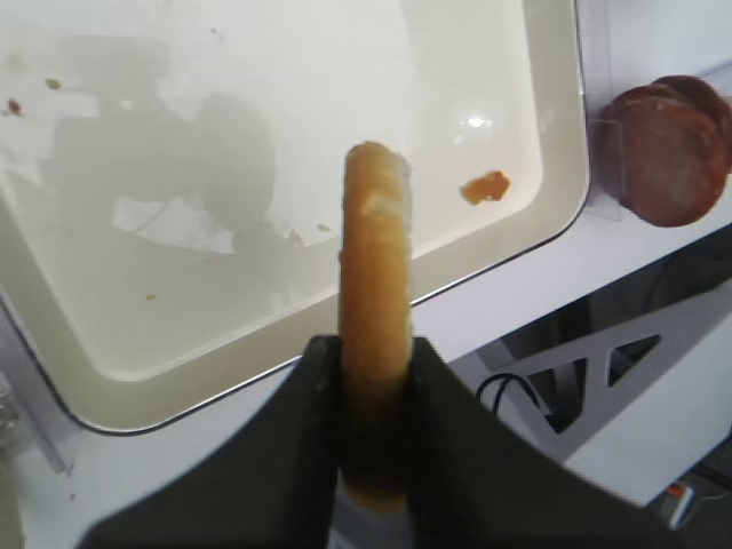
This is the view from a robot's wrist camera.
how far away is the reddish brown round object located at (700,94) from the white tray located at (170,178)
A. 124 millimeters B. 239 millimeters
B.
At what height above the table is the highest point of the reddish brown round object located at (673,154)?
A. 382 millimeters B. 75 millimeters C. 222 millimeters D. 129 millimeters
B.
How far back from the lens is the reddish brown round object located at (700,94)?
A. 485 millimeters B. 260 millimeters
B.
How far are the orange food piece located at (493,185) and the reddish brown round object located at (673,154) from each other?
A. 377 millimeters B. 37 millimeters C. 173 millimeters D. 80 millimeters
D.
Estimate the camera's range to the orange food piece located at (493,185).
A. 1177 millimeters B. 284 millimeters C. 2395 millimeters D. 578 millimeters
B.
